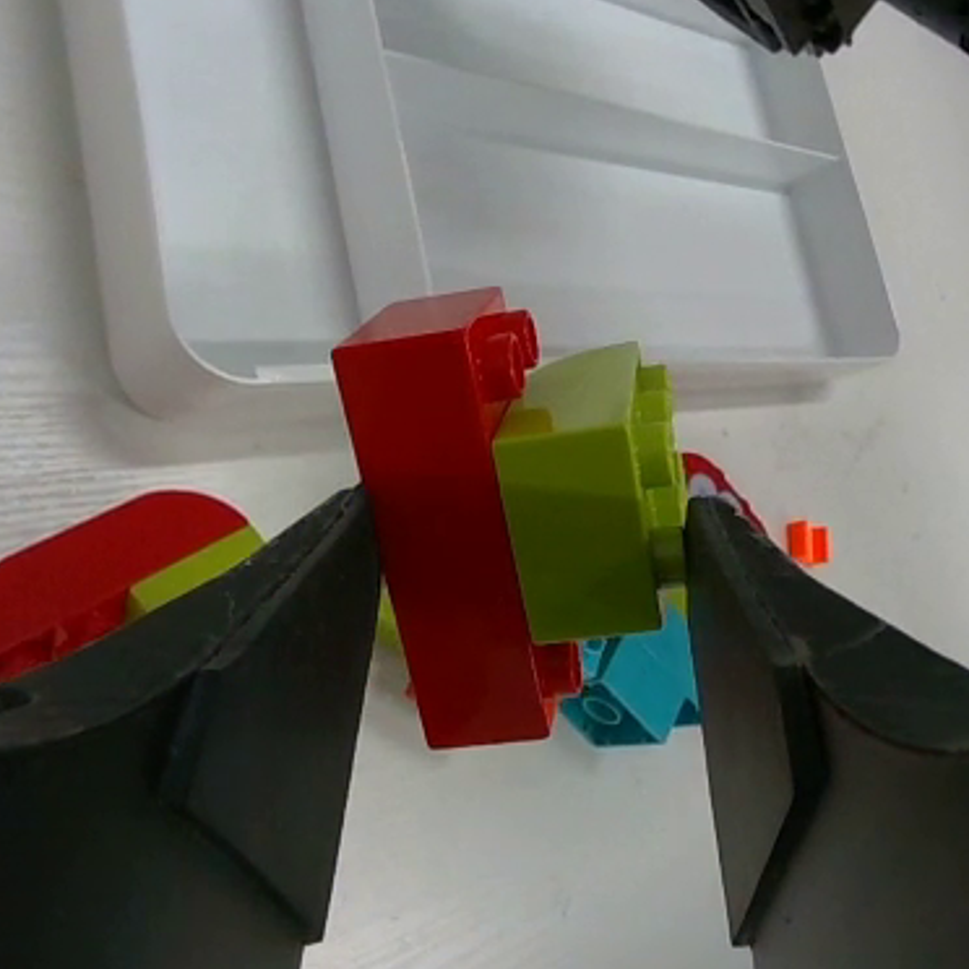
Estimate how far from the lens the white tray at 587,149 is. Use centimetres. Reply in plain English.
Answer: The white tray at 587,149 appears at a camera distance of 40.2 centimetres.
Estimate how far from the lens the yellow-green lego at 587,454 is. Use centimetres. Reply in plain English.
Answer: The yellow-green lego at 587,454 appears at a camera distance of 13.5 centimetres.
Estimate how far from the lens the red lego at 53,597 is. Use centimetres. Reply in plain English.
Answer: The red lego at 53,597 appears at a camera distance of 20.7 centimetres.
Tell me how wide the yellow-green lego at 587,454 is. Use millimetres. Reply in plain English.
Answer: The span of the yellow-green lego at 587,454 from edge to edge is 25 millimetres.
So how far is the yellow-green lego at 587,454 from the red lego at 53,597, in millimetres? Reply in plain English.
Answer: The red lego at 53,597 lies at a distance from the yellow-green lego at 587,454 of about 135 millimetres.
